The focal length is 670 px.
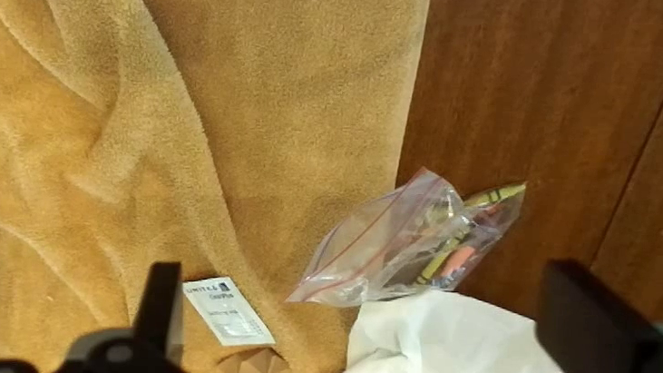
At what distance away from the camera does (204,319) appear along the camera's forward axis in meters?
0.587

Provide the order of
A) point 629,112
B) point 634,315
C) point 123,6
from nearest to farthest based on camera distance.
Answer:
point 634,315, point 123,6, point 629,112

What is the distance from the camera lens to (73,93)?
48.0cm

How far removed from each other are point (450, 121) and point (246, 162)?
15.6cm

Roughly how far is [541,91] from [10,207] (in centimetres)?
42.3

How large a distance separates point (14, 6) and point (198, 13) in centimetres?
13.2

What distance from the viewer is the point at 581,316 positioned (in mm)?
148

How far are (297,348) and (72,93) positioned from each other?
0.953 ft

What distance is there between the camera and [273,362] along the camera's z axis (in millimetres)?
583

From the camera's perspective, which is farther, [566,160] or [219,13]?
[566,160]

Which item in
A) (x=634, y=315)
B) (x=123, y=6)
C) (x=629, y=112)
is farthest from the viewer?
(x=629, y=112)

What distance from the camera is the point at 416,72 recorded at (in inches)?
19.17

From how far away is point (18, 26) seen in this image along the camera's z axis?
0.456m

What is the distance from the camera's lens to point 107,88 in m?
0.473

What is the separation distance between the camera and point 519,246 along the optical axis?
55.7 centimetres

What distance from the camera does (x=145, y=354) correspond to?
0.366 feet

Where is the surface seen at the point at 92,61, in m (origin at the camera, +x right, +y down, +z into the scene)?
(-0.173, -0.091, 0.464)

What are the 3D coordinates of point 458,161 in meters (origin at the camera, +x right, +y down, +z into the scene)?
(0.094, -0.018, 0.521)

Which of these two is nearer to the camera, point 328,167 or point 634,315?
point 634,315

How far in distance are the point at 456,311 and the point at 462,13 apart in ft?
0.786

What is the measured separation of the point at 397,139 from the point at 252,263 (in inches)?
6.36

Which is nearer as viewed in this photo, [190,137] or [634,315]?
[634,315]

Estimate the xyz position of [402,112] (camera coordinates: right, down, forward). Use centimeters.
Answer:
(5.0, -5.4, 49.9)
